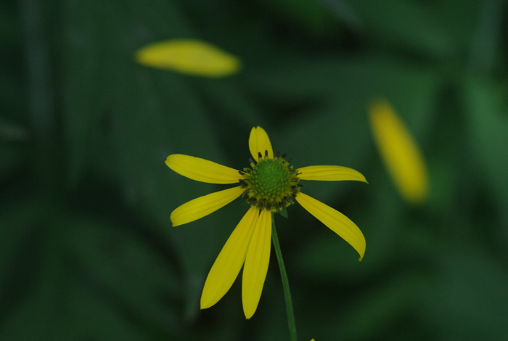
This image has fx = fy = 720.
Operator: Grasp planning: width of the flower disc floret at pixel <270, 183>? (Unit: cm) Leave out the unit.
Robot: 1.6
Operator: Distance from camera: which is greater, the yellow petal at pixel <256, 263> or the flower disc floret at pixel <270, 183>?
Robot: flower disc floret
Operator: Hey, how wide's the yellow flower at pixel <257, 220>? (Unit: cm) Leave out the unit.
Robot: 5.5
